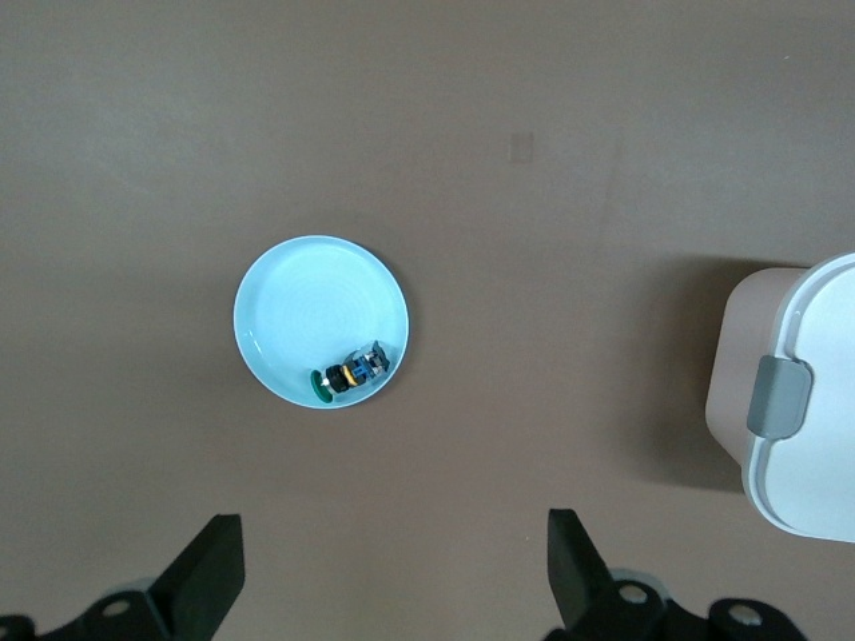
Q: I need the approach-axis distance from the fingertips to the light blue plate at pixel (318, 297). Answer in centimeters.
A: 39.5 cm
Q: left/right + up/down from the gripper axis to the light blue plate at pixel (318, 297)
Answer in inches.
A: left: 4.4 in, up: 2.3 in
